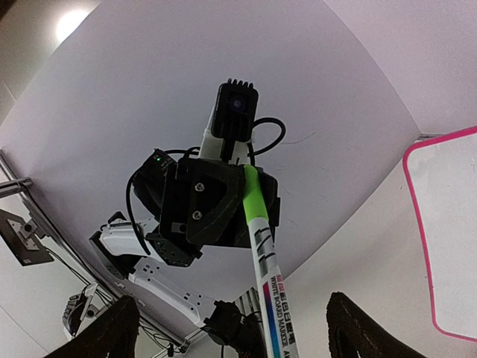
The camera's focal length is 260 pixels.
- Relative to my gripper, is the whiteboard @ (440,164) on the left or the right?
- Right.
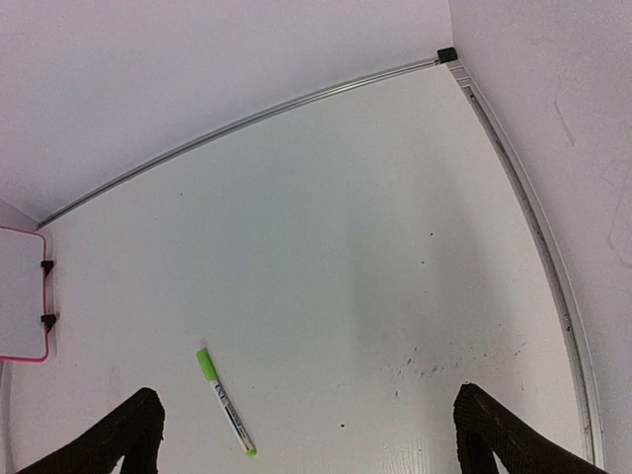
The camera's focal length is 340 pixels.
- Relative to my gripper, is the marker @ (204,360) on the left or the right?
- Left.
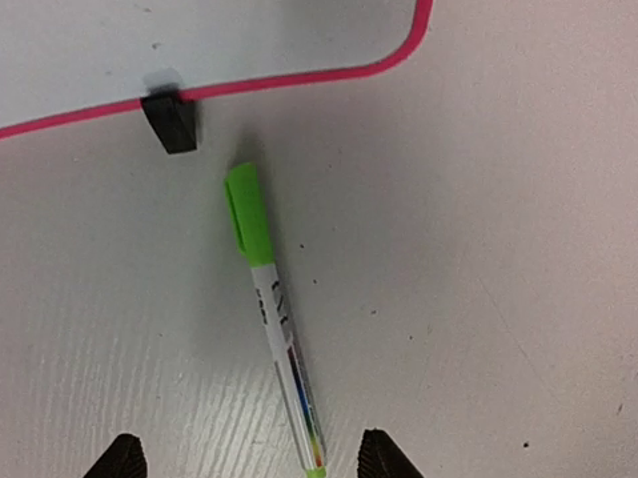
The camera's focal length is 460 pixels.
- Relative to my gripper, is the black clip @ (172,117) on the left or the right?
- Left.
